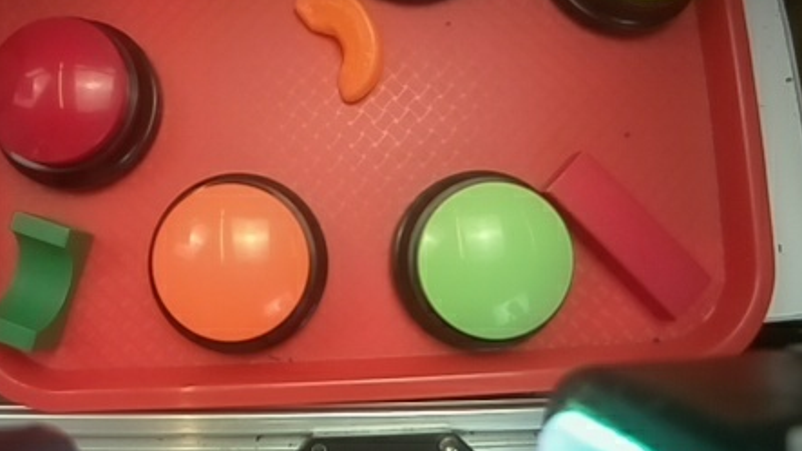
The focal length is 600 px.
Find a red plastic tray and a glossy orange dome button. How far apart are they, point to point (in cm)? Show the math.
Red plastic tray: pixel (716, 78), depth ≈ 30.4 cm
Glossy orange dome button: pixel (236, 259), depth ≈ 26.5 cm
Offset in the image plane ≈ 26.4 cm
Depth offset = 30.4 − 26.5 = 3.9 cm
Distance = √(offset in the image plane² + depth offset²) = √(26.4² + 3.9²) = 26.7 cm
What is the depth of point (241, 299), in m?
0.265
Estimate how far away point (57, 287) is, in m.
0.286
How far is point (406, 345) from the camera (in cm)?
29.5
